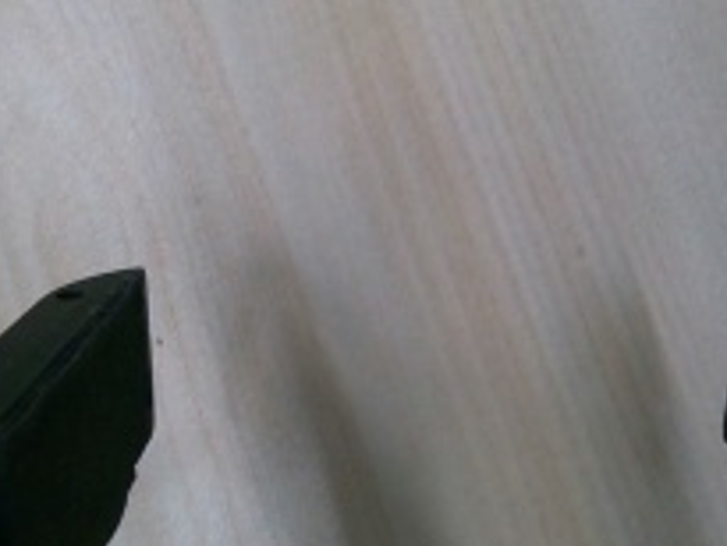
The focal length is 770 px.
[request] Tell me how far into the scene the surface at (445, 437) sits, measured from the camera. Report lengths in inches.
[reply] 4.8 inches or so.
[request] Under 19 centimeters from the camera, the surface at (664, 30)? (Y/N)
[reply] Y
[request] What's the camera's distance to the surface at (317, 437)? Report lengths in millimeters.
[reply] Maybe 124 millimeters.
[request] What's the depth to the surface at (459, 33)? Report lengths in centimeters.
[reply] 12.5 centimeters, roughly.
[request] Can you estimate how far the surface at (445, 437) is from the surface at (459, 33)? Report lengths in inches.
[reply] My estimate is 2.6 inches.
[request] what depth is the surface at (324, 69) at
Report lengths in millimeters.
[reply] Depth: 127 millimeters.
